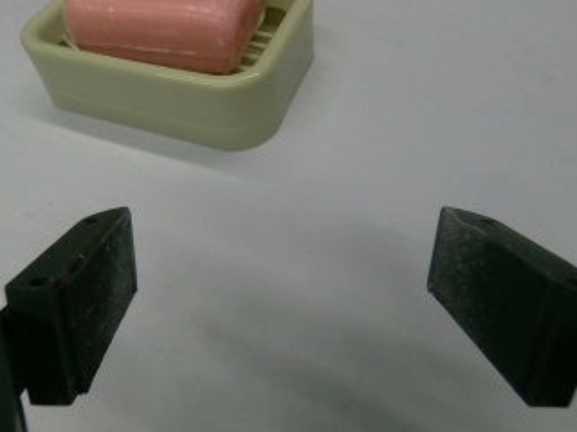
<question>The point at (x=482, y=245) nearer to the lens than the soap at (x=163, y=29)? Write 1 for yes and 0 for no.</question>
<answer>1</answer>
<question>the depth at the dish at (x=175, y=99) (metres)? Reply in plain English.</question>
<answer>It's about 0.153 m away.</answer>
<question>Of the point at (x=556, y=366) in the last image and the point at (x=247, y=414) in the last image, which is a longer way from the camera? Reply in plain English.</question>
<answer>The point at (x=247, y=414) in the last image is the more distant one.</answer>
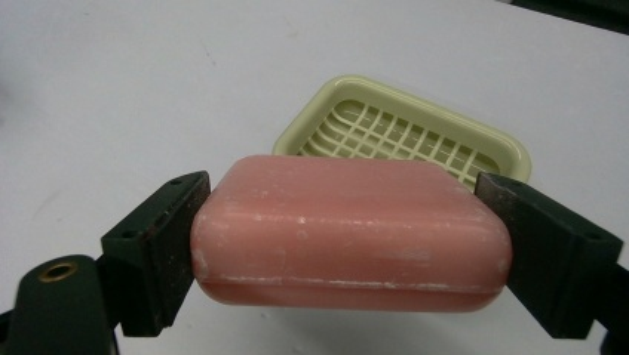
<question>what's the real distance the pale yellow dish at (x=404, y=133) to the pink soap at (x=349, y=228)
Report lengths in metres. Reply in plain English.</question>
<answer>approx 0.139 m</answer>
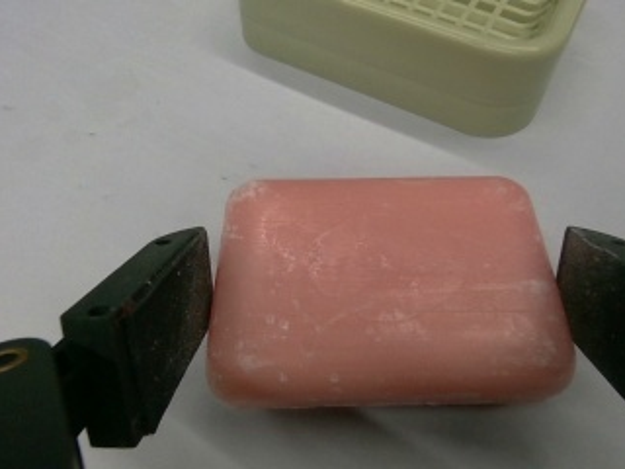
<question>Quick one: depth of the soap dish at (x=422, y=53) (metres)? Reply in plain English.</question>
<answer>It's about 0.133 m away.</answer>
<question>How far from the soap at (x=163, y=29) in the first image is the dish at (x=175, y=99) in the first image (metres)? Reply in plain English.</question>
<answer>Somewhere around 0.028 m.</answer>
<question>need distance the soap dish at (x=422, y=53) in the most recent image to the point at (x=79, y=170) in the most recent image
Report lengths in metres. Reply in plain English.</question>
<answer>Straight line: 0.120 m.</answer>
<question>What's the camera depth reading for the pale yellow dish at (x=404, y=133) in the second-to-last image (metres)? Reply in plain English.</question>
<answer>Its depth is about 0.195 m.</answer>
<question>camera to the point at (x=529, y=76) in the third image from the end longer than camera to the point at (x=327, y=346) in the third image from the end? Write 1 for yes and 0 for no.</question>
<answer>1</answer>
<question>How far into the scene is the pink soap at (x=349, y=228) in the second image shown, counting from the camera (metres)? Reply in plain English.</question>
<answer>Maybe 0.070 m.</answer>
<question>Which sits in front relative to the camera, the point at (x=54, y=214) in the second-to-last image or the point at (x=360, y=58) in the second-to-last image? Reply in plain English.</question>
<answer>The point at (x=54, y=214) in the second-to-last image, by the look of it.</answer>
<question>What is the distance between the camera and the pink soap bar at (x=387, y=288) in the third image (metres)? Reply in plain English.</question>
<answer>Roughly 0.079 m.</answer>
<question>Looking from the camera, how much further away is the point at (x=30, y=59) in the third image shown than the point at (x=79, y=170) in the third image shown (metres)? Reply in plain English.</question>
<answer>Around 0.030 m, I think.</answer>
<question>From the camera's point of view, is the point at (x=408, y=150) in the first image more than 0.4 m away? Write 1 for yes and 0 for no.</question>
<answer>0</answer>
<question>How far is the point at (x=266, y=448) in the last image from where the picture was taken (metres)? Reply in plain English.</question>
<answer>Its depth is about 0.103 m.</answer>
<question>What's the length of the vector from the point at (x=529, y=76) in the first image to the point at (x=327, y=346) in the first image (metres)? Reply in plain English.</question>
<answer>Best guess: 0.158 m.</answer>
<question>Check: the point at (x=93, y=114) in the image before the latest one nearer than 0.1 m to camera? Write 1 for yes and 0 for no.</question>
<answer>0</answer>
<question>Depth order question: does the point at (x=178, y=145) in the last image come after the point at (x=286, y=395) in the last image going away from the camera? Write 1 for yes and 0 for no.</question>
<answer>1</answer>
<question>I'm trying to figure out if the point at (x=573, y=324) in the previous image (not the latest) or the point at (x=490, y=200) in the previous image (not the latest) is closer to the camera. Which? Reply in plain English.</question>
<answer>The point at (x=573, y=324) in the previous image (not the latest) is closest.</answer>
